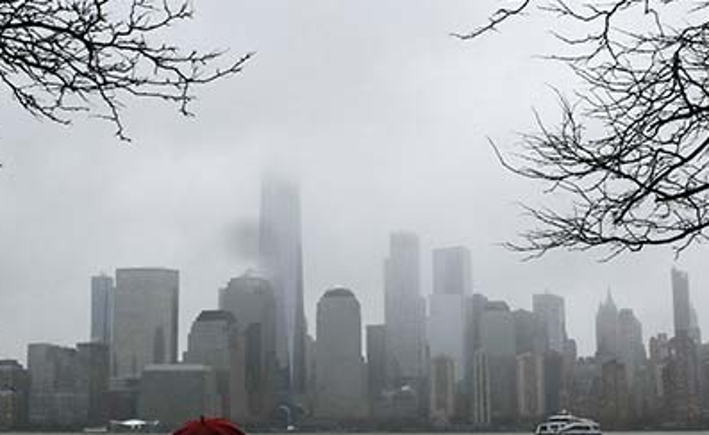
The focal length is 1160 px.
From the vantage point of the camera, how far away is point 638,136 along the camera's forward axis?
11.2m

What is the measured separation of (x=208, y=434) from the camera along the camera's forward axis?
12866 mm

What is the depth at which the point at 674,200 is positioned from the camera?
37.9ft

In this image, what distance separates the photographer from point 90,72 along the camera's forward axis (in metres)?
9.53

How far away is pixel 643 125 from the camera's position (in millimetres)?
11095
